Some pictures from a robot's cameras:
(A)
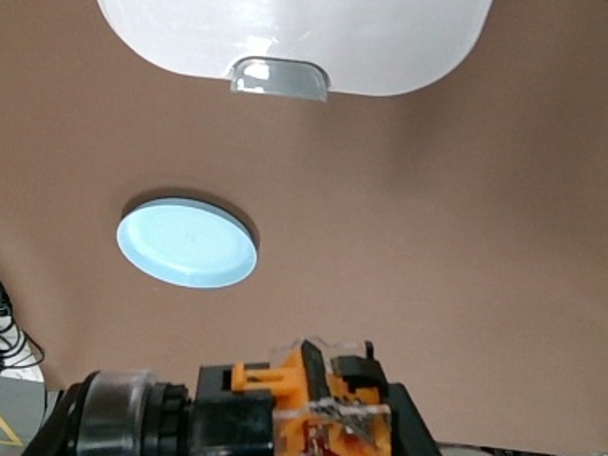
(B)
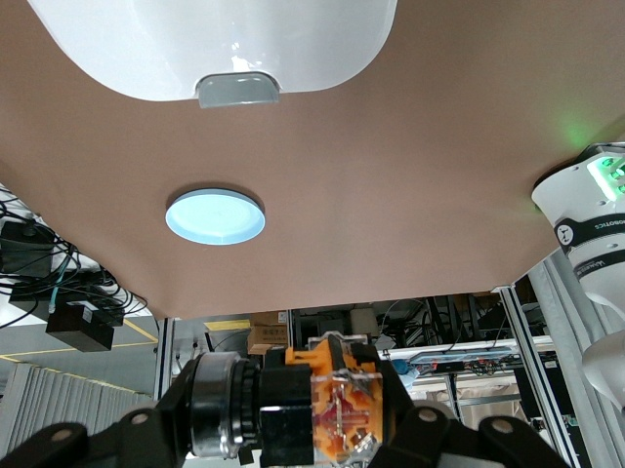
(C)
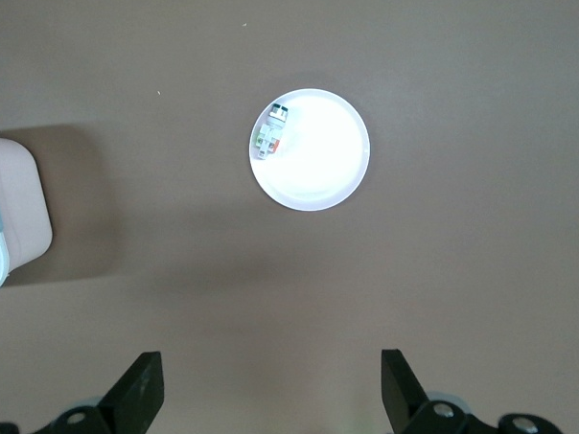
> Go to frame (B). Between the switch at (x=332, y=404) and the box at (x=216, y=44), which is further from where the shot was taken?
the box
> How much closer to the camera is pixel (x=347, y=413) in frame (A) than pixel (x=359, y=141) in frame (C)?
44.9 cm
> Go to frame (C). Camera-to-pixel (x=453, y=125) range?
around 57.2 cm
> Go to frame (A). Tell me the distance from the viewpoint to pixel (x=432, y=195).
around 71.0 cm
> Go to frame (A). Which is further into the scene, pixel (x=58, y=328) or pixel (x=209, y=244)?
pixel (x=58, y=328)
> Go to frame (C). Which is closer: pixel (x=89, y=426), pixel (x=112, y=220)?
pixel (x=89, y=426)
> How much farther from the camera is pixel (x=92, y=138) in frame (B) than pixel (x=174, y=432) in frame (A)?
40.3 cm
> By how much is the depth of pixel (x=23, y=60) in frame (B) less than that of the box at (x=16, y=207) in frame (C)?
10.7 cm
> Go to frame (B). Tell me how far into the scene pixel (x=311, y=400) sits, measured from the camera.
around 12.2 cm
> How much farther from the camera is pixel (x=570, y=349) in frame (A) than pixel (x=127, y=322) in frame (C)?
30.2 cm
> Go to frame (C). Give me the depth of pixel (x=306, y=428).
around 67.4 cm
